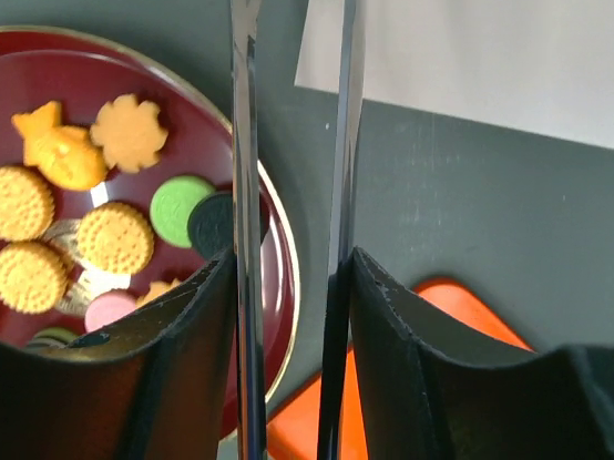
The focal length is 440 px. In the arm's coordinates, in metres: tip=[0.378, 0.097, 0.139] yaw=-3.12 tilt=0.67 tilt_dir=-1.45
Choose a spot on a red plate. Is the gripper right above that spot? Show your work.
Red plate: pixel (7, 71)
Spot straight below the gripper: (310, 190)
Gap right in the image ≈ -0.182 m
Gap up in the image ≈ 0.069 m
Image right, in the arm's axes = (cos(yaw), sin(yaw)) = (cos(-3.12), sin(-3.12)) = (-1.000, -0.022)
Image up, in the arm's axes = (-sin(yaw), cos(yaw)) = (0.022, -1.000)
Move = gap right × image right + gap up × image up = -0.182 × (-1.000, -0.022) + 0.069 × (0.022, -1.000) = (0.184, -0.065) m
Target = tip + move = (0.378, 0.097) + (0.184, -0.065) = (0.562, 0.032) m
Distance to move = √(0.184² + (-0.065)²) = 0.195 m
Lined up (within 0.02 m)? 0.195 ≥ 0.02, so no
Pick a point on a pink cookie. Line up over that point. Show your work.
Pink cookie: pixel (112, 305)
Spot straight below the gripper: (310, 190)
Gap right in the image ≈ -0.130 m
Gap up in the image ≈ -0.080 m
Image right, in the arm's axes = (cos(yaw), sin(yaw)) = (cos(-3.12), sin(-3.12)) = (-1.000, -0.022)
Image up, in the arm's axes = (-sin(yaw), cos(yaw)) = (0.022, -1.000)
Move = gap right × image right + gap up × image up = -0.130 × (-1.000, -0.022) + (-0.080) × (0.022, -1.000) = (0.128, 0.083) m
Target = tip + move = (0.378, 0.097) + (0.128, 0.083) = (0.506, 0.180) m
Distance to move = √(0.128² + 0.083²) = 0.153 m
Lined up to begin with (within 0.02 m)? 0.153 ≥ 0.02, so no
